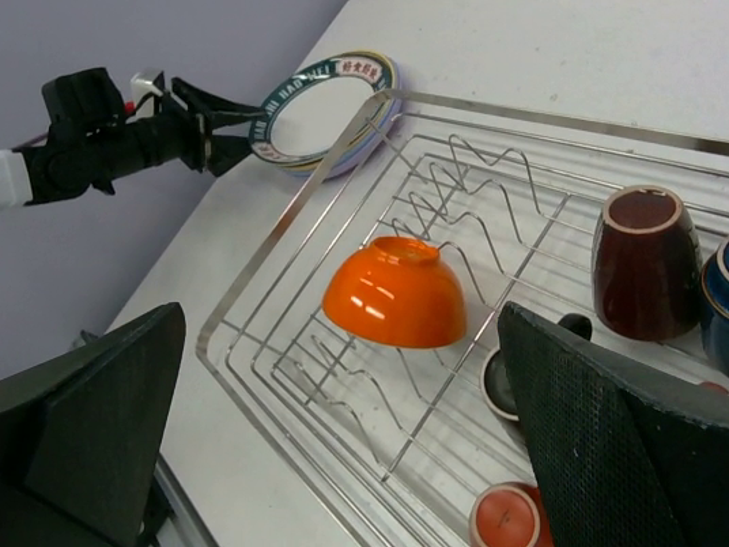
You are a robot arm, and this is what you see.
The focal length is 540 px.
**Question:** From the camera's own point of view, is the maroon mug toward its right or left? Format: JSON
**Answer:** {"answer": "right"}

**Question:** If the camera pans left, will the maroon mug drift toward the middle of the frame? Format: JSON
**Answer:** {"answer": "no"}

